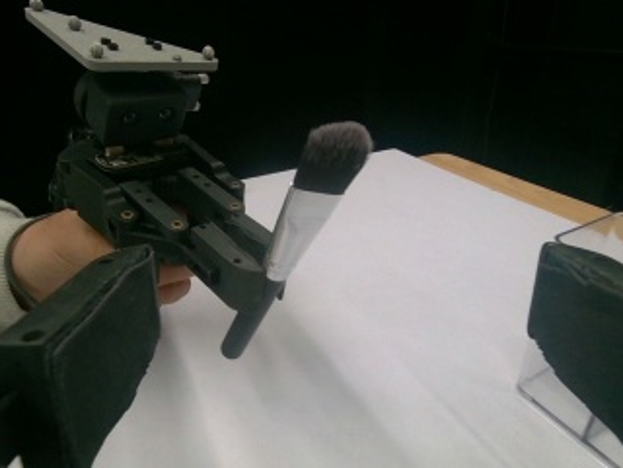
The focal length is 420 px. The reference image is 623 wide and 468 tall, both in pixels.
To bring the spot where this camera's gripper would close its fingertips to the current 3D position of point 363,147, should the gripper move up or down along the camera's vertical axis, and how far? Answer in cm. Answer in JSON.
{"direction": "up", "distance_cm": 3.2}

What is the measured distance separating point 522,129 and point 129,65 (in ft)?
4.86

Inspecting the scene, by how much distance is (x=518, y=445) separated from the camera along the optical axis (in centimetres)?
22.2

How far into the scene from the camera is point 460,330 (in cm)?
30.2

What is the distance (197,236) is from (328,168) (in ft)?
0.26

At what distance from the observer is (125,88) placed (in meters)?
0.20

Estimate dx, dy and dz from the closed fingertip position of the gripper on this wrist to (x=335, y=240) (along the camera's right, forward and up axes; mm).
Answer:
(17, 313, 0)

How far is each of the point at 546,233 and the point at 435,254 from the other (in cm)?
12.4

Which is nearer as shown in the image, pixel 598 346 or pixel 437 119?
pixel 598 346

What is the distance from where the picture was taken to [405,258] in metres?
0.39

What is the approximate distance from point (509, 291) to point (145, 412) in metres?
0.28

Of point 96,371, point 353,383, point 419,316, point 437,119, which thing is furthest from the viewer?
point 437,119

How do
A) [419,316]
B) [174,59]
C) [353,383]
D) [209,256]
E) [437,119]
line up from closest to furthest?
1. [209,256]
2. [174,59]
3. [353,383]
4. [419,316]
5. [437,119]

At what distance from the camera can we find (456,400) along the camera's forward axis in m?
0.25

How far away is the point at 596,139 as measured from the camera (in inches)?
53.15

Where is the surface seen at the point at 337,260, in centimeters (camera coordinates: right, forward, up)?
(2.4, 39.3, -2.4)

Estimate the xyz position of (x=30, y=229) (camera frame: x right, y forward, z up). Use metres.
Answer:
(-0.176, 0.260, 0.003)

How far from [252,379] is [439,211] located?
29.8cm

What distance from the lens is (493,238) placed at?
0.42 metres

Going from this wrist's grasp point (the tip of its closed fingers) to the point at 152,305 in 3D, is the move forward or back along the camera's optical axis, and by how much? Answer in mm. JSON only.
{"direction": "back", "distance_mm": 26}

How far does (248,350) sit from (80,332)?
9.45 inches

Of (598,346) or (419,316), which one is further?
(419,316)

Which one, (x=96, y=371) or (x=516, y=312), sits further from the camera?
(x=516, y=312)

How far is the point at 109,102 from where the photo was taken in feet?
0.65

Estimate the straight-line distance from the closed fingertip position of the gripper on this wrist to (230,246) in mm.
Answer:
78

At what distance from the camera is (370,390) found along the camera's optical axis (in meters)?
0.26

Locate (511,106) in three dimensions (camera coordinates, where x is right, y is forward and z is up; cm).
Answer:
(65.9, 140.1, 42.1)
